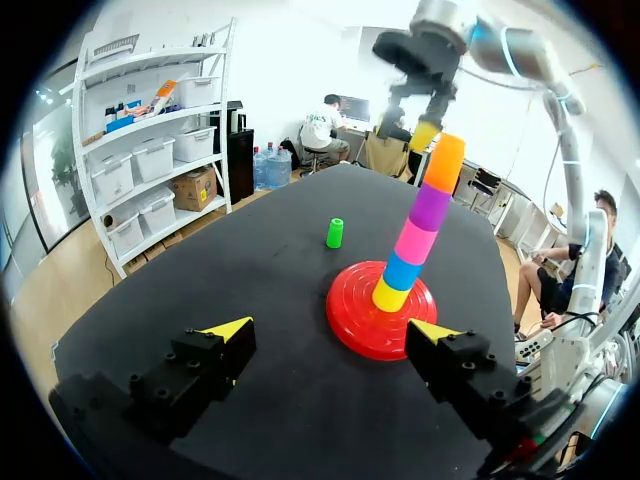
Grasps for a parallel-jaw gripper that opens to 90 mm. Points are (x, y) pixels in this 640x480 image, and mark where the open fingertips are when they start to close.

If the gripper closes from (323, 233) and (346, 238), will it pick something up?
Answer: Yes

